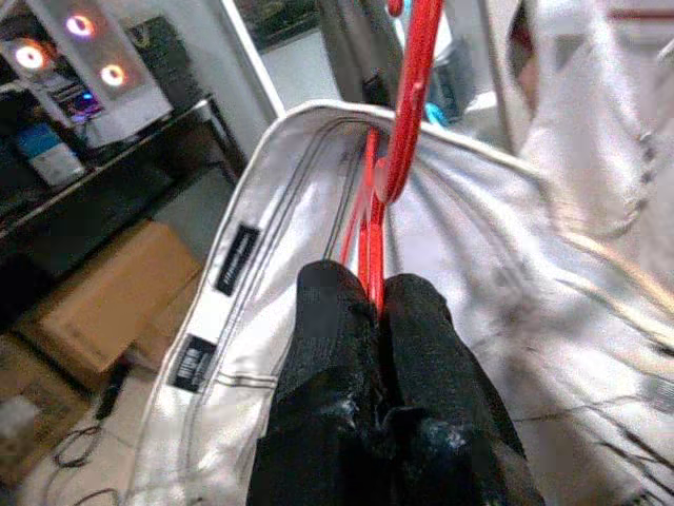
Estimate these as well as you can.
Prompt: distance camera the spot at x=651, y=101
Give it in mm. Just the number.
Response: 319

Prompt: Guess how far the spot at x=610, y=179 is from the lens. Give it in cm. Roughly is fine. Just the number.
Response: 39

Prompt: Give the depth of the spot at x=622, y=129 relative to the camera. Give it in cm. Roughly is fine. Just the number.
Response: 36

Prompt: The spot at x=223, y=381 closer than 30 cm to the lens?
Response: yes

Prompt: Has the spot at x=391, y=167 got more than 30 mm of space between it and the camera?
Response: yes

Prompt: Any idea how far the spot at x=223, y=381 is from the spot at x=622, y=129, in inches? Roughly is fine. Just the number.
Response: 15

